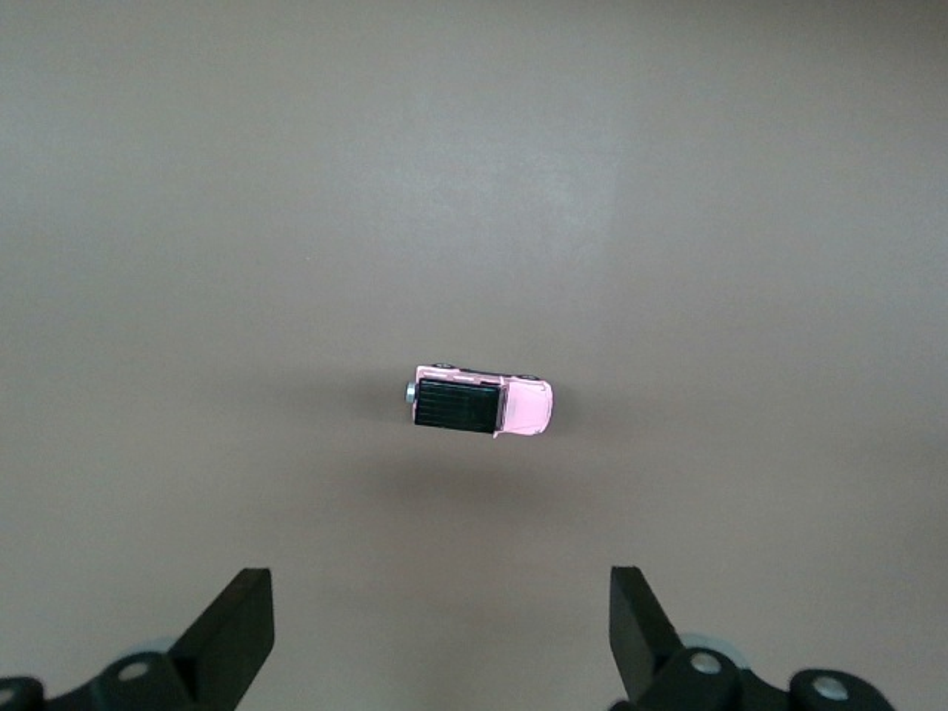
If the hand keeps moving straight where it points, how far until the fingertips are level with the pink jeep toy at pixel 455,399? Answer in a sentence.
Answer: For the fingertips to be even with the pink jeep toy at pixel 455,399, the arm must advance 32.7 cm.
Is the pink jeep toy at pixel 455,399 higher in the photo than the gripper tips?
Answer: Yes.
